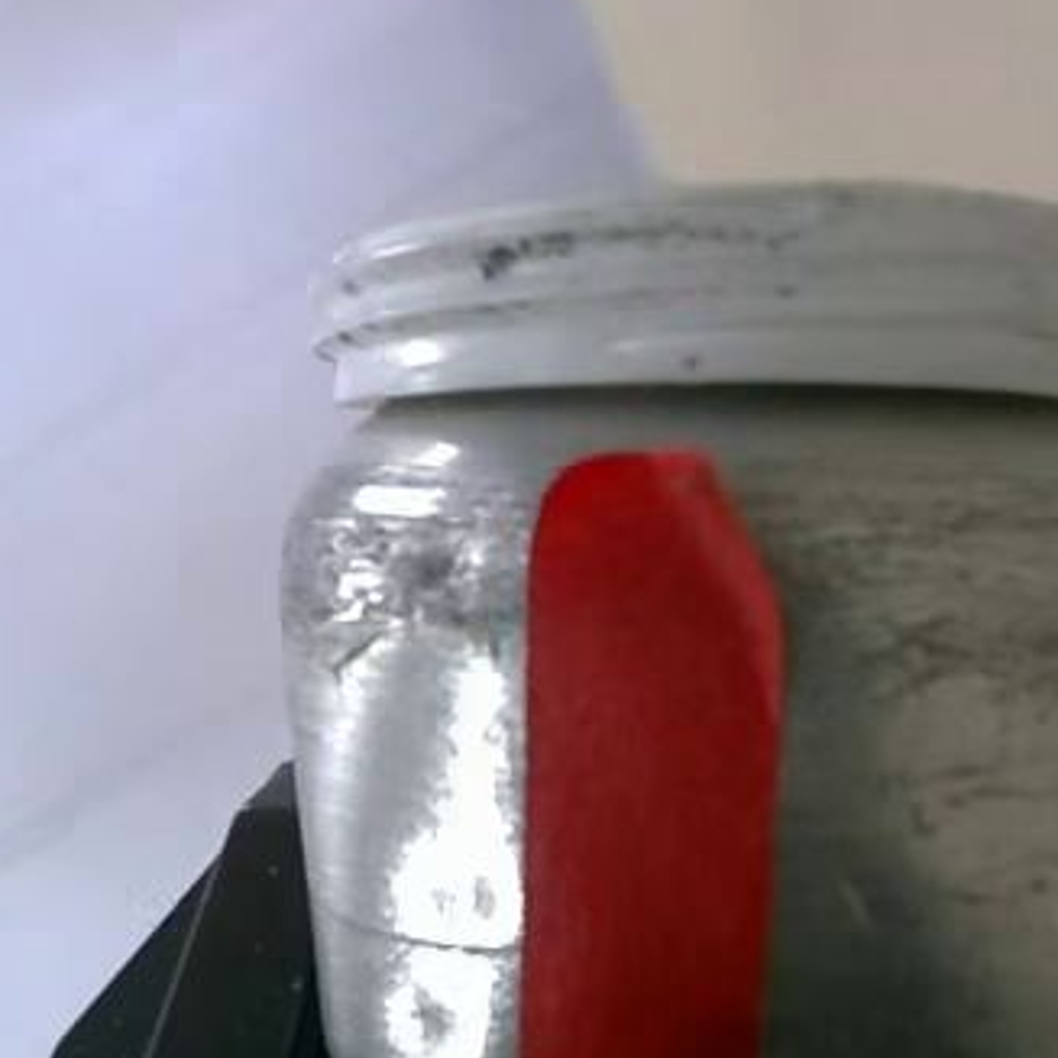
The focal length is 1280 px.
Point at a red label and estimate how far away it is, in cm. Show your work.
Pixel: (651, 930)
Endpoints: (523, 949), (769, 955)
Span in the image = √((769 − 523)² + (955 − 949)²) = 246 px
Real span ≈ 1.1 cm
Distance = focal length × real span ÷ span in the image = 1280 × 1.1 ÷ 246 = 5.7 cm
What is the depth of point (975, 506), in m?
0.056
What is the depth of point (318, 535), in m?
0.064
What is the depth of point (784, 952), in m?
0.056
